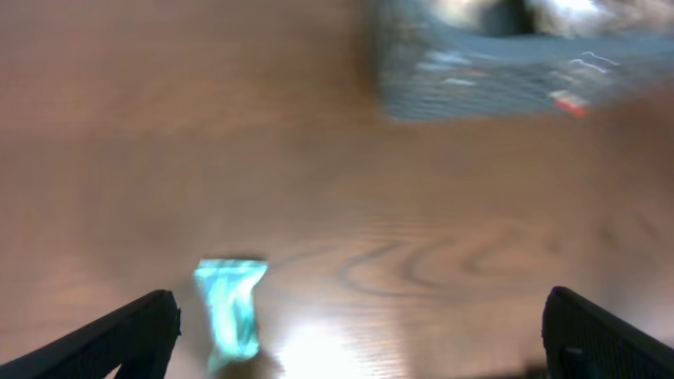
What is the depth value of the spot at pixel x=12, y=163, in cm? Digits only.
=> 44.4
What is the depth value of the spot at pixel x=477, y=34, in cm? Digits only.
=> 54.0
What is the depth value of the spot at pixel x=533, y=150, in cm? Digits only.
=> 54.2
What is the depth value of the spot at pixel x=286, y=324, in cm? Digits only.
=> 45.7
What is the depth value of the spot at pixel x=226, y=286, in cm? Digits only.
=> 41.9
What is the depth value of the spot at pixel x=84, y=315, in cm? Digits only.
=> 42.8
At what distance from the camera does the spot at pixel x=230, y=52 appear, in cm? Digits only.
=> 50.4
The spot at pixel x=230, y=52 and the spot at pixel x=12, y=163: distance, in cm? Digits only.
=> 32.2
